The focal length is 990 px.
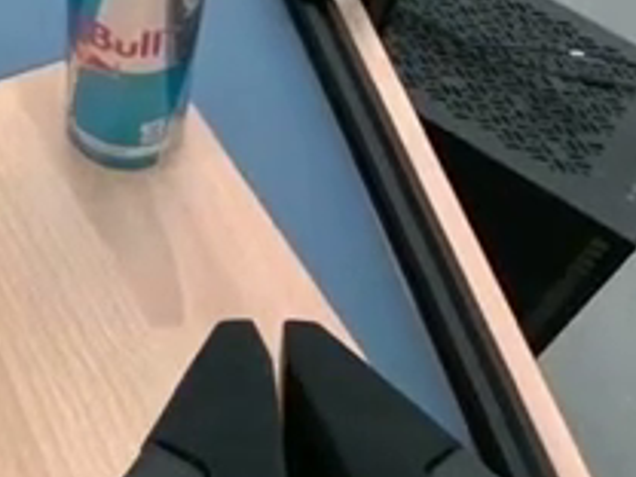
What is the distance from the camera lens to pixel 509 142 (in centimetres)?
92.1

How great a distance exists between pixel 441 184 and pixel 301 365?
1.377 feet

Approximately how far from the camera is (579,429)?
140.5 centimetres

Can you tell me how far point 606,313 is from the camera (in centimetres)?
153.4

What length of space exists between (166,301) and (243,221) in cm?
5.2

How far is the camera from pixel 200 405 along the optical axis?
0.083 meters

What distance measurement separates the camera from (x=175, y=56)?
36.9 cm

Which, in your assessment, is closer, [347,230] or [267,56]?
[347,230]

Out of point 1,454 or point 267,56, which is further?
point 267,56

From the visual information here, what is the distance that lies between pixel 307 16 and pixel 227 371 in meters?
0.480

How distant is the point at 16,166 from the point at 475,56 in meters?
0.643

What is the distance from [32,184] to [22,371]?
8.5 cm

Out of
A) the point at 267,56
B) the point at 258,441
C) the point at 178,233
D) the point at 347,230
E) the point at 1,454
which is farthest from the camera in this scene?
the point at 267,56

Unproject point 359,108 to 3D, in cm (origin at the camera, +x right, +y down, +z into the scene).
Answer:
(1.9, -6.8, 52.3)

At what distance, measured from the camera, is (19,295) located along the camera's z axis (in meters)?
0.381

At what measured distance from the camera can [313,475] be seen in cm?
8.6

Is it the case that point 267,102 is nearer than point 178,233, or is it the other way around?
point 178,233

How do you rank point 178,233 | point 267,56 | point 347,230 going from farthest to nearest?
point 267,56, point 347,230, point 178,233

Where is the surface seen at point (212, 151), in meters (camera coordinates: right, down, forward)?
(-0.048, -0.039, 0.441)

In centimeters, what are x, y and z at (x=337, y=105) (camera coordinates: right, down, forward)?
(0.8, -7.0, 52.7)

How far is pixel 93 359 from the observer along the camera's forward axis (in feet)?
1.229

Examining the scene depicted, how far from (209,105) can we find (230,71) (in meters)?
0.029

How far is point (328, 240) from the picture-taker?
48.4 centimetres
